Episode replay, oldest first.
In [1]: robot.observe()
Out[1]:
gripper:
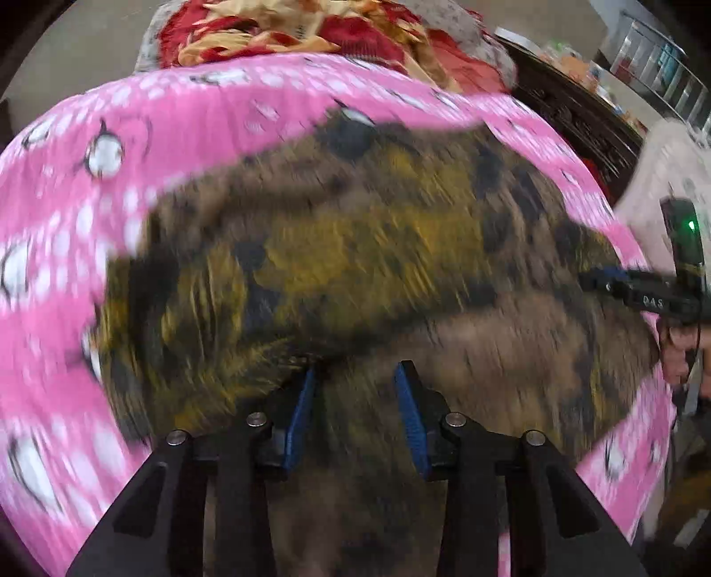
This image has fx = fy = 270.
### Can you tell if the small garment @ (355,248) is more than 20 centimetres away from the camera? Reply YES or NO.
NO

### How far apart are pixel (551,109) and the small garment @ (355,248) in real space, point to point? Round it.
It's about 137 centimetres.

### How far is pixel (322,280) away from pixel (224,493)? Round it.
It's about 9 centimetres.

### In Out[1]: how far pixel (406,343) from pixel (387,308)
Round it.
Around 2 centimetres.

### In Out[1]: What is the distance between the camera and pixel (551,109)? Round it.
76 centimetres or so.

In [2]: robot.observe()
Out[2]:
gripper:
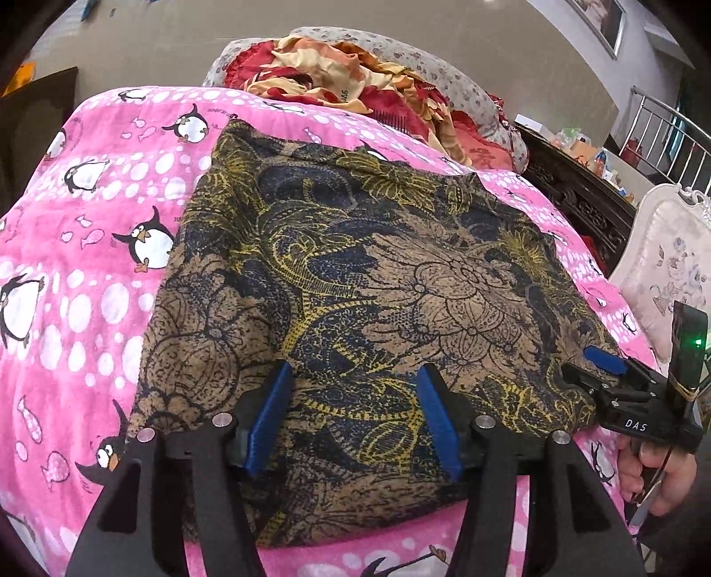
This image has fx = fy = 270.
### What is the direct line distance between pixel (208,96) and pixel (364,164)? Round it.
About 19 centimetres apart.

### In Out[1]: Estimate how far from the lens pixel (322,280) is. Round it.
Maybe 11 centimetres.

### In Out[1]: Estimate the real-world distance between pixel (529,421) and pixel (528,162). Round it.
That's roughly 24 centimetres.

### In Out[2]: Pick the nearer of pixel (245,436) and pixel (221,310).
Pixel (245,436) sits closer.

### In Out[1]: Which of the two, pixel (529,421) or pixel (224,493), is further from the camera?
My answer is pixel (529,421).

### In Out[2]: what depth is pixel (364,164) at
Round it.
The camera is 23 centimetres from pixel (364,164).

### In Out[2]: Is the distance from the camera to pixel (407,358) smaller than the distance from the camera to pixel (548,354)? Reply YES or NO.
YES

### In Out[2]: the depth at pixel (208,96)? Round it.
Roughly 20 centimetres from the viewpoint.

